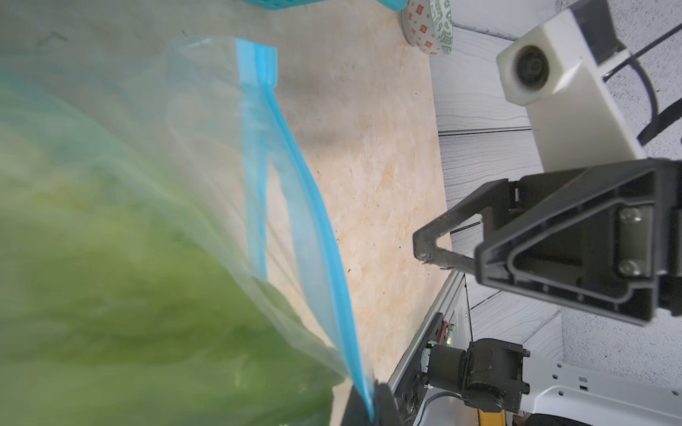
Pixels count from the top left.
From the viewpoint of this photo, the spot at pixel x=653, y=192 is 9.4 cm away.
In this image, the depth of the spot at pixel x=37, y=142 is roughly 12.4 cm.
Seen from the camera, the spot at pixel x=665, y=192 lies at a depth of 9.6 cm.
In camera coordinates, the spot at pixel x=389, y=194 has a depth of 37.9 cm.
